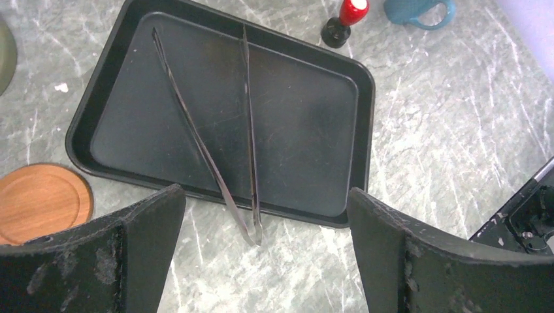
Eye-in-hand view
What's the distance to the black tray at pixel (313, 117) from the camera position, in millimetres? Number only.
391
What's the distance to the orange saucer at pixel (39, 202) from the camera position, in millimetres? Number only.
275
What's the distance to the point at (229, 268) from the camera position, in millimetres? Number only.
315
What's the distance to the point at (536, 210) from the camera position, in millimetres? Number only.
452
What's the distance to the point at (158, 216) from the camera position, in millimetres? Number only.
117
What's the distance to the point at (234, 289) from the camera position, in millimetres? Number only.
311
